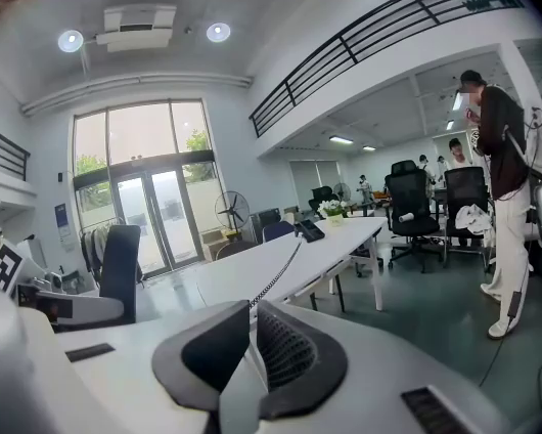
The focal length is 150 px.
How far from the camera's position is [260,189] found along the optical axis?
4.179 metres

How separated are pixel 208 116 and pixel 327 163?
180.43 inches

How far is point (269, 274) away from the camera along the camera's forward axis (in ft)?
1.893

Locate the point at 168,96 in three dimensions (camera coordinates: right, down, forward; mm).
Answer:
(-2612, -3247, 3025)

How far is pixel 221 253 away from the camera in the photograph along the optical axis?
4.785ft

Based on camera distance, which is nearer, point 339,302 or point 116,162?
point 339,302

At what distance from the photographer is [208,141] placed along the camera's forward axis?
12.213ft

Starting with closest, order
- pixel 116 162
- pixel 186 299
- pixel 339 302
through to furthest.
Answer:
1. pixel 339 302
2. pixel 186 299
3. pixel 116 162

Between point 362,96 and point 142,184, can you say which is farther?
point 142,184

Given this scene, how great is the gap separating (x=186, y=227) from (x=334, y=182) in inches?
218.50

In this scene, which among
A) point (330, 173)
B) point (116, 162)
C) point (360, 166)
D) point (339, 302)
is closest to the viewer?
point (339, 302)

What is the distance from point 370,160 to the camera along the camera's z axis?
5033 millimetres

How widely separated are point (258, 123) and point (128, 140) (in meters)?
3.358

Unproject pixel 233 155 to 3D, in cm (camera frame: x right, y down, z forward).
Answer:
(-94.3, -161.5, 381.6)

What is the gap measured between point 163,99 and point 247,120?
242.8 cm

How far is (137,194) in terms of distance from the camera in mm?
2710

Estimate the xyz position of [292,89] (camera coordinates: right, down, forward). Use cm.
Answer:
(52.2, -274.0, 285.4)

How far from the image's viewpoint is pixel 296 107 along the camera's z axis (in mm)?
2766

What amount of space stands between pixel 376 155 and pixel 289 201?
360.6 centimetres

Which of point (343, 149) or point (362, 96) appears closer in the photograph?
point (362, 96)

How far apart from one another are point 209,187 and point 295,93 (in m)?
2.948

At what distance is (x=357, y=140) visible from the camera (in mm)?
4516

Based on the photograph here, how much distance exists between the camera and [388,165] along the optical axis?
459.3 cm
